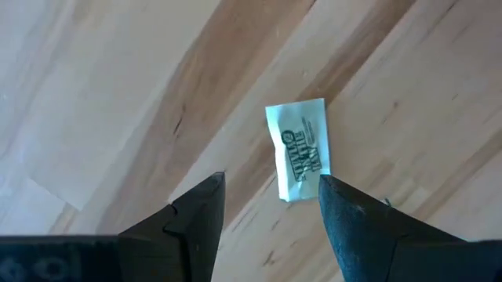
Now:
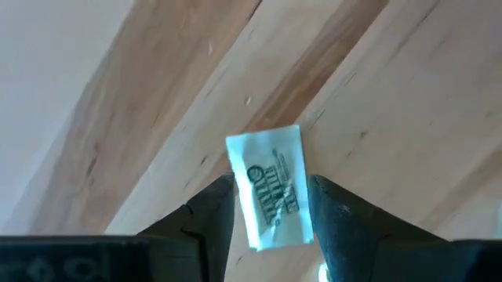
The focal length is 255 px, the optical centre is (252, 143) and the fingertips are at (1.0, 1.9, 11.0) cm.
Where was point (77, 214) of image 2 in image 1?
[162, 165]
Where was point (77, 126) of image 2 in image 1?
[170, 92]
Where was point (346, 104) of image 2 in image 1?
[382, 79]
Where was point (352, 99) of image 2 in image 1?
[387, 75]
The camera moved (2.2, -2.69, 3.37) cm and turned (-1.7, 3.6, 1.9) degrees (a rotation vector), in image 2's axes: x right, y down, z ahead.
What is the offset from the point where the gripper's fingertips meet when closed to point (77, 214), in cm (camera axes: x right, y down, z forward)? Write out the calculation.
Match in image 1: (162, 165)
Lens distortion: small
Without the rotation = (162, 165) rotated by (1.7, -3.6, -1.9) degrees = (144, 161)
Disparity in x = 144 - 77 = 67 px
Pixels from centre = 144 - 252 = -108 px
Depth = (focal length × move right - pixels from centre × move ahead) / disparity = (255 × 2.2 - (-108) × 3.37) / 67 = (561 - (-363.96)) / 67 = 924.96 / 67 = 13.8 cm
Right of the camera = (x - centre x) × depth / focal length = (77 - 252) × 13.8 / 255 = -9.5 cm
Down from the camera = (y - centre y) × depth / focal length = (214 - 143) × 13.8 / 255 = 3.8 cm
Offset = (right, down, depth) - fingertips = (-9.5, 3.8, 13.8) - (1.0, 1.9, 11.0) = (-10.5, 1.9, 2.8) cm
Between the fingers? no
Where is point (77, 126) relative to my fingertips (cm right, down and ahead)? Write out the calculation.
Match in image 1: (170, 92)
Lens distortion: small
Without the rotation = (170, 92) rotated by (1.7, -3.6, -1.9) degrees = (150, 86)
Disparity in x = 150 - 77 = 73 px
Pixels from centre = 150 - 252 = -102 px
Depth = (focal length × move right - pixels from centre × move ahead) / disparity = (255 × 2.2 - (-102) × 3.37) / 73 = (561 - (-343.74)) / 73 = 904.74 / 73 = 12.4 cm
Right of the camera = (x - centre x) × depth / focal length = (77 - 252) × 12.4 / 255 = -8.5 cm
Down from the camera = (y - centre y) × depth / focal length = (126 - 143) × 12.4 / 255 = -0.8 cm
Offset = (right, down, depth) - fingertips = (-8.5, -0.8, 12.4) - (1.0, 1.9, 11.0) = (-9.5, -2.7, 1.4) cm
Between the fingers? no
